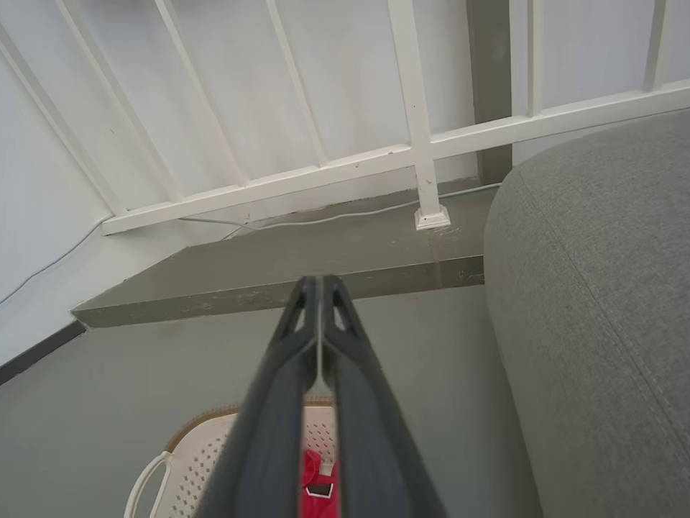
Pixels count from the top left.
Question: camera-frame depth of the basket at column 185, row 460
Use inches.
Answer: About 17.4 inches.

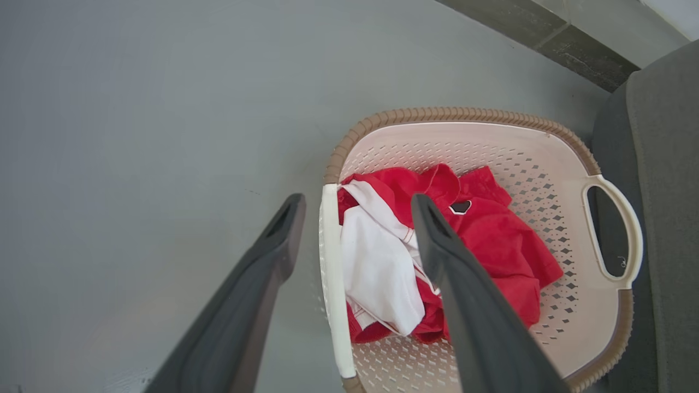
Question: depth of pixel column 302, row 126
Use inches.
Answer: About 12.3 inches.

